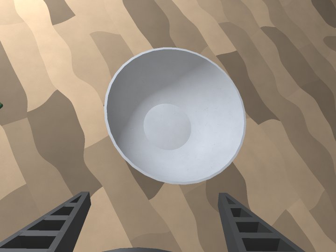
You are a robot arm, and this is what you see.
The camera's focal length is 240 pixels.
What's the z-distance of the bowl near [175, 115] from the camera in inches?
Looks like 14.7 inches.

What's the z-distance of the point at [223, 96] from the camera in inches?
Looks like 13.9 inches.

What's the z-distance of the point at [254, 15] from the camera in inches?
Looks like 19.1 inches.

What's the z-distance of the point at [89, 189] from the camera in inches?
Looks like 12.5 inches.

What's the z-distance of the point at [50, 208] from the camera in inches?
Looks like 11.9 inches.

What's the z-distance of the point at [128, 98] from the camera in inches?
Looks like 13.5 inches.

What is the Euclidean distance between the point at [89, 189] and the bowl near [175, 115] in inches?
It's about 6.4 inches.

